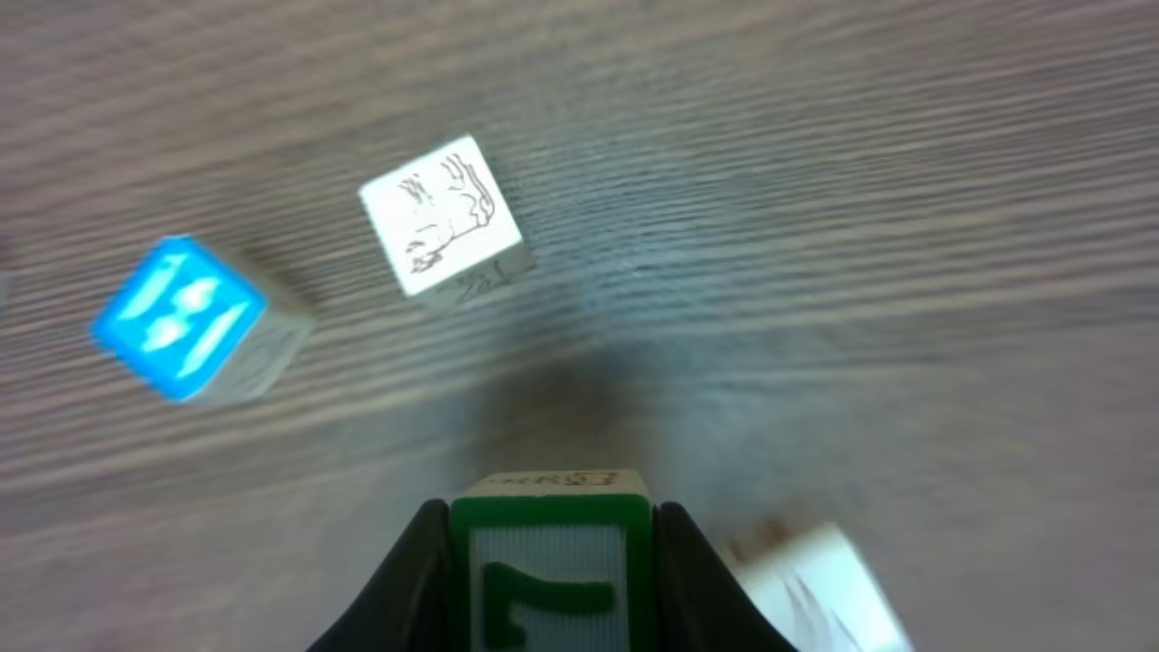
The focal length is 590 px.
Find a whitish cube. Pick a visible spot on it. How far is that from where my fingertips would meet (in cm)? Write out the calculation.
Where the fingertips would meet: pixel (572, 538), depth ≈ 9.5 cm
Whitish cube: pixel (437, 207), depth ≈ 13.7 cm
Ahead = object depth - fingertip depth = 13.7 - 9.5 = 4.2 cm
Right of the fingertips ≈ -3.2 cm
Down from the fingertips ≈ -6.2 cm
Total distance = √(ahead² + right² + down²) = √(4.2² + (-3.2)² + (-6.2)²) = 8.1 cm
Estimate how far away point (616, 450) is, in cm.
16.0
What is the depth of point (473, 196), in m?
0.137
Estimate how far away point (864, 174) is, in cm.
16.6
